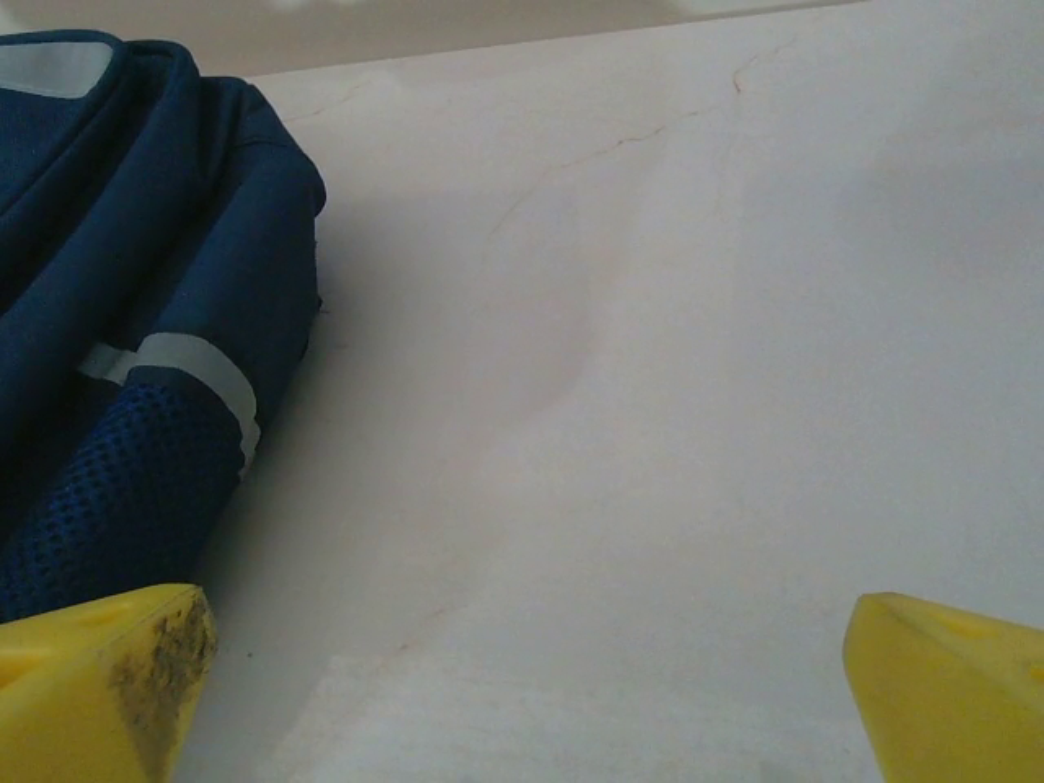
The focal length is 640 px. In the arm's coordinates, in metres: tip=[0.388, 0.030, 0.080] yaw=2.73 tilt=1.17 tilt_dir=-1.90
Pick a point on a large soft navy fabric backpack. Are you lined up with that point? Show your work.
Large soft navy fabric backpack: pixel (160, 196)
Going straight down, the gripper lands at: (577, 729)
Gap right in the image ≈ -0.110 m
Gap up in the image ≈ 0.130 m
Image right, in the arm's axes = (cos(yaw), sin(yaw)) = (cos(2.73), sin(2.73)) = (-0.916, 0.400)
Image up, in the arm's axes = (-sin(yaw), cos(yaw)) = (-0.400, -0.916)
Move = gap right × image right + gap up × image up = -0.110 × (-0.916, 0.400) + 0.130 × (-0.400, -0.916) = (0.049, -0.163) m
Target = tip + move = (0.388, 0.030) + (0.049, -0.163) = (0.437, -0.133) m
Distance to move = √(0.049² + (-0.163)²) = 0.170 m
Lined up (within 0.02 m)? 0.170 ≥ 0.02, so no
